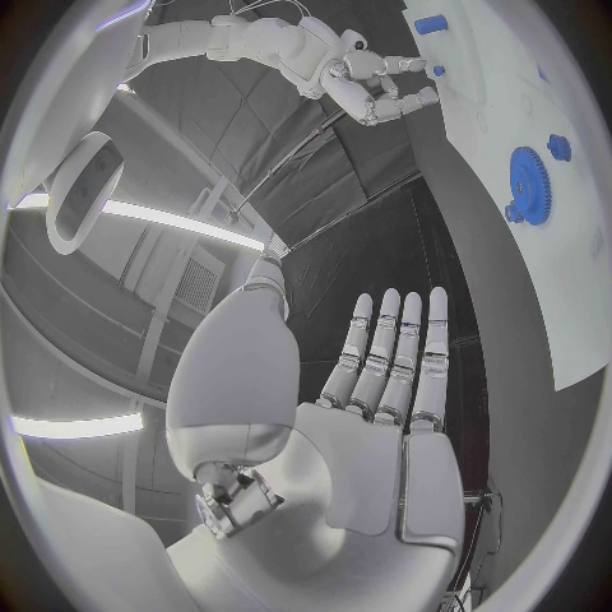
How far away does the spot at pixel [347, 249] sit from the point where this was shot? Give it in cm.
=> About 112.0 centimetres.
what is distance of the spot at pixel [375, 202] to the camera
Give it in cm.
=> About 109.6 centimetres.
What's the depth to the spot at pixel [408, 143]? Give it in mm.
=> About 839 millimetres.
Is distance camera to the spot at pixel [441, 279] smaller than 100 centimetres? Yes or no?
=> Yes.
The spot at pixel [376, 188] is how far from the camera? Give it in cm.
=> About 111.8 centimetres.
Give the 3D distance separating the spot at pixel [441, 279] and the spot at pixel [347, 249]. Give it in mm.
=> About 620 millimetres.
